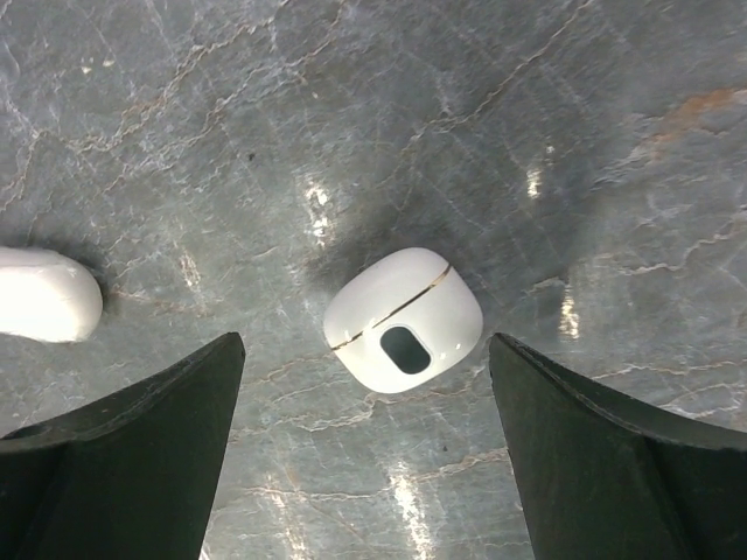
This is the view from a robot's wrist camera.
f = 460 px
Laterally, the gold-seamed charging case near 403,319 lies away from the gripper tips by 1.2 cm to the right.
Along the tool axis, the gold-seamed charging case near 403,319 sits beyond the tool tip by 0.7 cm.
